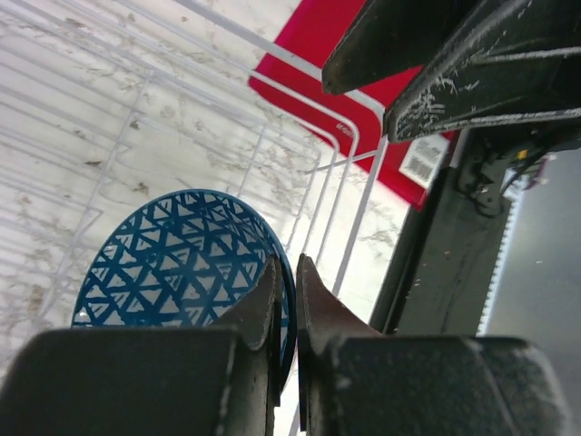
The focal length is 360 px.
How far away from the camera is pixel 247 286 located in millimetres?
194

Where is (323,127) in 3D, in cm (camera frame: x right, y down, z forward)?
(3.0, -9.9, 38.6)

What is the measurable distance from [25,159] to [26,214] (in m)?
0.045

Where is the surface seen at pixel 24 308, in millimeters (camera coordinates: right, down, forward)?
(-216, 71, 279)

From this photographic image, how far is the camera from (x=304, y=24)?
1.280ft

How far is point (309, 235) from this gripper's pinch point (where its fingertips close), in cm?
22.2

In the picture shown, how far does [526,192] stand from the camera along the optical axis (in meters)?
0.491

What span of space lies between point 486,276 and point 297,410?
1.496 ft

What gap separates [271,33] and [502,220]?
1.217 feet

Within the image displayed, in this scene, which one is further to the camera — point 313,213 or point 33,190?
point 313,213

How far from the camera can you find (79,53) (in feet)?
1.010

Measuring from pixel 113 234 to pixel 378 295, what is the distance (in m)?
0.298

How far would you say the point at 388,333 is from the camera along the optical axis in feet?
1.307

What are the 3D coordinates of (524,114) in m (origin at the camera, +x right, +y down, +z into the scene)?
(0.087, -0.040, 0.134)

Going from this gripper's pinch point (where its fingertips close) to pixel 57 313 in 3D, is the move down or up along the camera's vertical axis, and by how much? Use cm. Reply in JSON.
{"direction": "down", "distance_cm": 5.8}

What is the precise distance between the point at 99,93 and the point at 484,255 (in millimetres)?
465

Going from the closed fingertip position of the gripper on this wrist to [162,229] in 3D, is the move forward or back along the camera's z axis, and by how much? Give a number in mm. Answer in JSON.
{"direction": "forward", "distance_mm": 35}

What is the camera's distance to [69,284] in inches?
11.46

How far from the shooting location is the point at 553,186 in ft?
1.679

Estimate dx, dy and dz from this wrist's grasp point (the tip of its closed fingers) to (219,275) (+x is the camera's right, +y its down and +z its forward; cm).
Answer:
(-4.1, 1.3, 4.8)

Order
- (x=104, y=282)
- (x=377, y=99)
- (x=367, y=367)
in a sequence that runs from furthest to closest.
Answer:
(x=377, y=99) → (x=104, y=282) → (x=367, y=367)

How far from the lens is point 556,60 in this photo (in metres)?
0.131

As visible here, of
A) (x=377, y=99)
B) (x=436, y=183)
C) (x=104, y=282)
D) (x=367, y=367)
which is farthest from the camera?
(x=436, y=183)

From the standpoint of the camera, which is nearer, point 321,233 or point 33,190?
point 33,190

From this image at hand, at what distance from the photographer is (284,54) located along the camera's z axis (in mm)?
252

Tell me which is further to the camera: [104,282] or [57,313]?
[57,313]

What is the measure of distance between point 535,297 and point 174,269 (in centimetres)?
49.0
